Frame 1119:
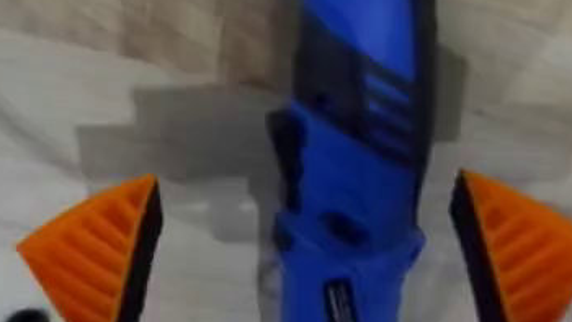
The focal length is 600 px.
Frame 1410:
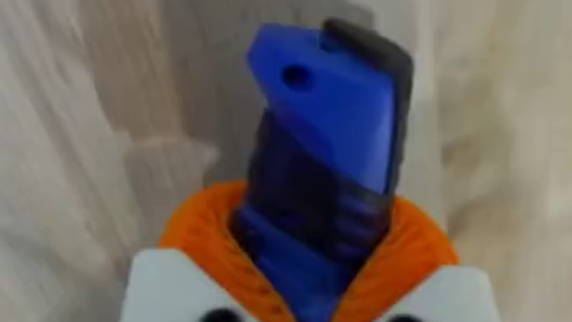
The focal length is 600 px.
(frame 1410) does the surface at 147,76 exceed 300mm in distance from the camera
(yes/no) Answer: no
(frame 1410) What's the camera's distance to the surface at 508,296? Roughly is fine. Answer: about 289mm
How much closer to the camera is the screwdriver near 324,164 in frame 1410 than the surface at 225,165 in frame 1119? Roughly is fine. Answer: 62mm
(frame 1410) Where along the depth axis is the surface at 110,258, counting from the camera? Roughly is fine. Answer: about 237mm
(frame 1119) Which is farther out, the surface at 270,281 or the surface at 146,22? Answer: the surface at 270,281
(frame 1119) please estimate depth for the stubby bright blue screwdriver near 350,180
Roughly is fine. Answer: about 188mm
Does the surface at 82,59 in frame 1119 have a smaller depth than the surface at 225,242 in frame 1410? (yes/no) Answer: no
